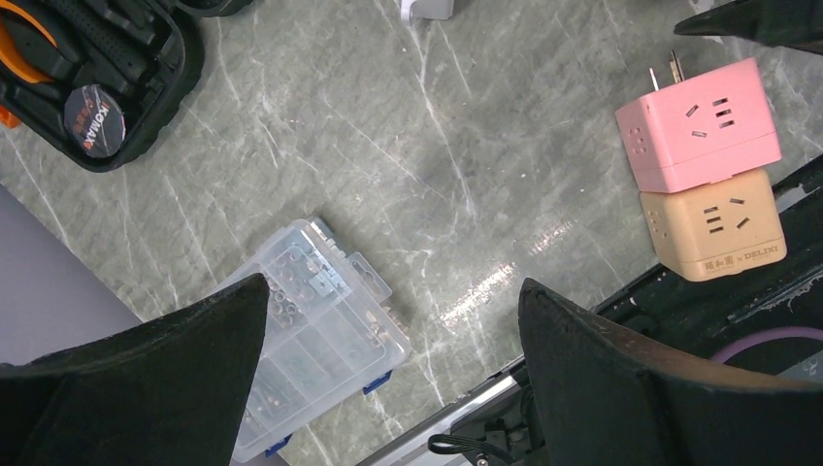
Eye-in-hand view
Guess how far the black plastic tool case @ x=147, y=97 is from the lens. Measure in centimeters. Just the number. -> 33.1
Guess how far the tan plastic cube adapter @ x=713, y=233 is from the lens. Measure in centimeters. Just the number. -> 24.7
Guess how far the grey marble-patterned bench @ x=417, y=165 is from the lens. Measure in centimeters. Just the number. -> 32.2
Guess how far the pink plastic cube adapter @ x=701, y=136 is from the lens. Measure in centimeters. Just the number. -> 23.1
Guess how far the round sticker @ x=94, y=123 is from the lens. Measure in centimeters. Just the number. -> 31.9
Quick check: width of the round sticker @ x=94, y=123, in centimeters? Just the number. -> 5.3
